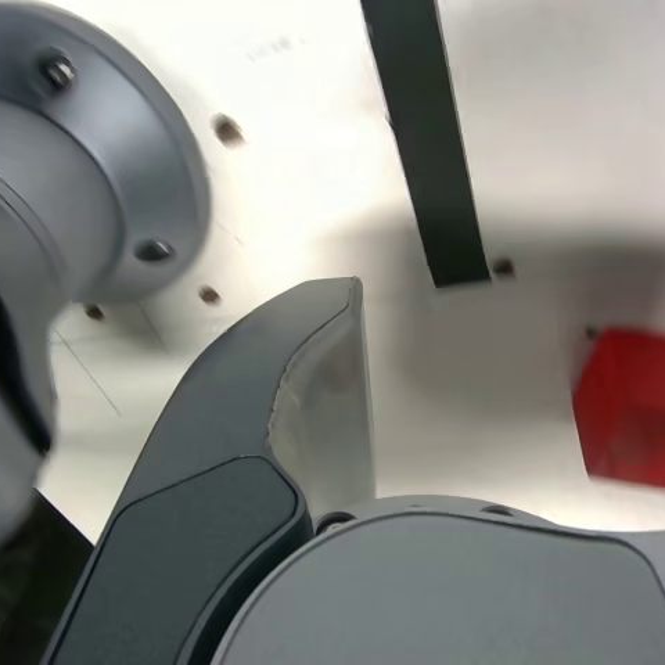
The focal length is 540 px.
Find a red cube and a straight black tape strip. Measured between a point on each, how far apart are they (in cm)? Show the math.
Red cube: pixel (660, 410), depth ≈ 16.9 cm
Straight black tape strip: pixel (424, 140), depth ≈ 16.6 cm
Difference across the image ≈ 11.2 cm
Depth difference = 16.9 - 16.6 = 0.3 cm
Straight-line distance = √(difference across the image² + depth difference²) = √(11.2² + 0.3²) = 11.2 cm
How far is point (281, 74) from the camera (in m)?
0.161
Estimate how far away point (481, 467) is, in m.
0.260
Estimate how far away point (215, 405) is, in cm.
8.5
